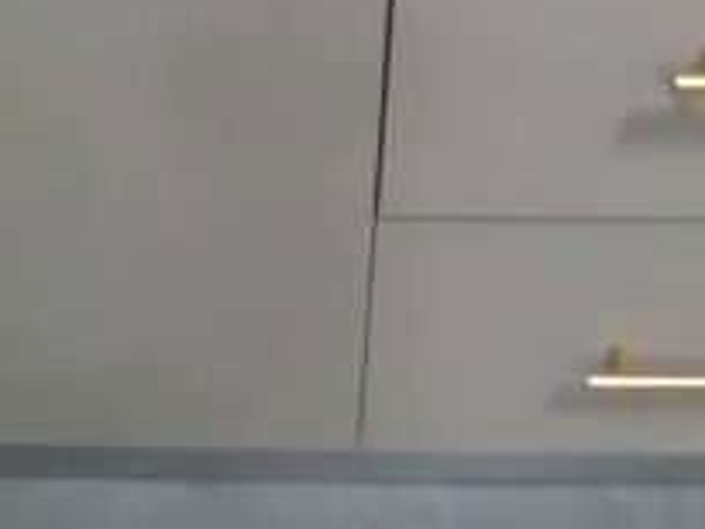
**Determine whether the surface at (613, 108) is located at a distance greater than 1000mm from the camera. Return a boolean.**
false

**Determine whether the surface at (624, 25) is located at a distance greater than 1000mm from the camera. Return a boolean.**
false

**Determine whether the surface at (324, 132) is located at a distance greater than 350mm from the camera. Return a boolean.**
true

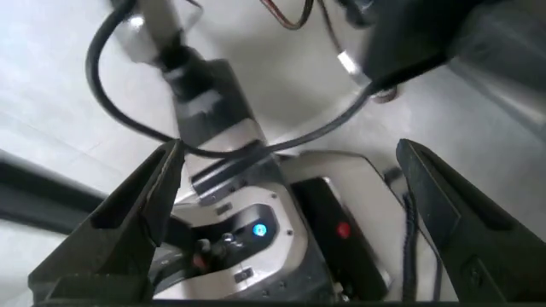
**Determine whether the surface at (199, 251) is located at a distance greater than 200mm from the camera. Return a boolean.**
true

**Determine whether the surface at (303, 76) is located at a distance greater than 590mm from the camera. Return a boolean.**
true

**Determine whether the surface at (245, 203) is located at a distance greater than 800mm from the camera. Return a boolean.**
false

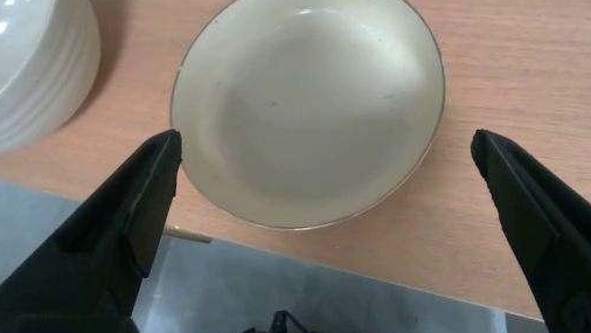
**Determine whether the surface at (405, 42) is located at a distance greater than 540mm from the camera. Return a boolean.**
false

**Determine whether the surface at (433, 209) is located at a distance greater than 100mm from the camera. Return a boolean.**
true

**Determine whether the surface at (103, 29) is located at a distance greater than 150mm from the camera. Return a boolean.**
true

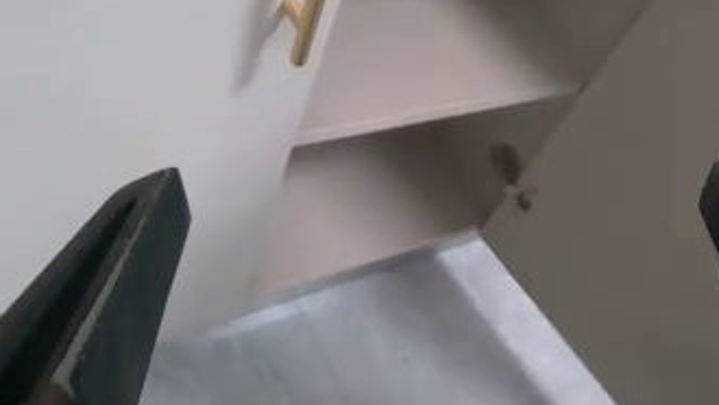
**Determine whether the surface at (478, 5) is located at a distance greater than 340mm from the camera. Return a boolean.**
true

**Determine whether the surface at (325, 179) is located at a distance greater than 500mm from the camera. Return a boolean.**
true

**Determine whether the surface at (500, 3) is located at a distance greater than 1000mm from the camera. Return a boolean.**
false

